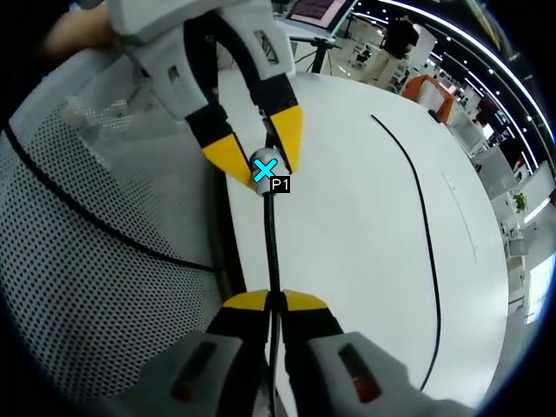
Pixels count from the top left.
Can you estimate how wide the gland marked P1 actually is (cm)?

2.0 centimeters

